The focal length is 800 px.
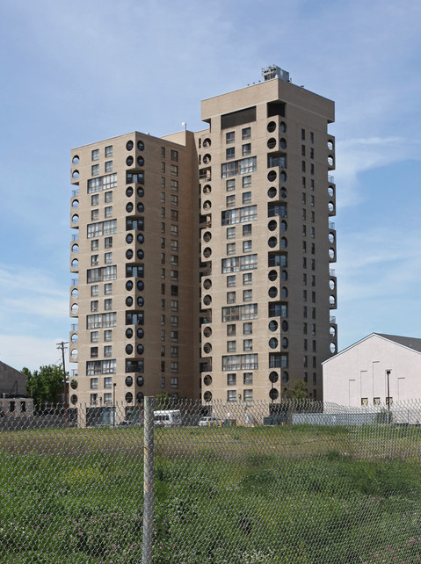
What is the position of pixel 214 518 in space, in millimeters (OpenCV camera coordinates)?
(43, 2895, 9870)

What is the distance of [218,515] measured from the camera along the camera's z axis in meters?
9.97

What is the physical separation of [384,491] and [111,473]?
4.08 meters

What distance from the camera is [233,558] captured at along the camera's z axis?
948 cm

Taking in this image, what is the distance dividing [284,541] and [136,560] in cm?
200

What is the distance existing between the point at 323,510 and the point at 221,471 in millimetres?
1428

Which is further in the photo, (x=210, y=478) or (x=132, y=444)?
(x=210, y=478)

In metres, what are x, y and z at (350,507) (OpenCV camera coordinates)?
(1.86, 3.00, 10.77)

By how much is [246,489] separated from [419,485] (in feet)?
9.33

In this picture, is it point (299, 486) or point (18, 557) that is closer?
point (18, 557)

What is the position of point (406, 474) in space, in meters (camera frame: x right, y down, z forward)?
(2.94, 2.89, 12.12)

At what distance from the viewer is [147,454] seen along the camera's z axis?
24.8 ft

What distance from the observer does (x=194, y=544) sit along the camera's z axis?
30.1ft

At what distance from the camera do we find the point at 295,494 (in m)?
10.6

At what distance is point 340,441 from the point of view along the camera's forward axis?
1148 cm

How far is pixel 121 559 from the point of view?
29.6 ft

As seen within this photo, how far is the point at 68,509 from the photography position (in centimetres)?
986

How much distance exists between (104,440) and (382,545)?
4221 mm

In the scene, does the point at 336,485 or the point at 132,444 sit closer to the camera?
the point at 132,444

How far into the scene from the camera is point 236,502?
10.3 m

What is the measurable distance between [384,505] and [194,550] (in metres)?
3.47
